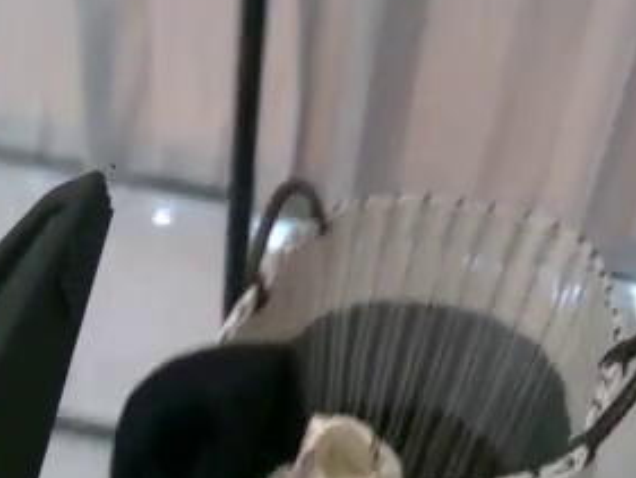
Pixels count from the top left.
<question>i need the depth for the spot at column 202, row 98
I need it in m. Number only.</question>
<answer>1.570</answer>
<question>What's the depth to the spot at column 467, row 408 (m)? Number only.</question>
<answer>0.953</answer>
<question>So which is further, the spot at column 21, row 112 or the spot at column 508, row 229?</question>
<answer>spot at column 21, row 112</answer>
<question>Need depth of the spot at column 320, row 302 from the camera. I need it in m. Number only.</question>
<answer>0.807</answer>
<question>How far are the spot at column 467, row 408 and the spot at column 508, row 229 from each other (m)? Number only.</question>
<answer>0.252</answer>
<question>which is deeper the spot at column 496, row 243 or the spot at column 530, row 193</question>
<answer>spot at column 530, row 193</answer>
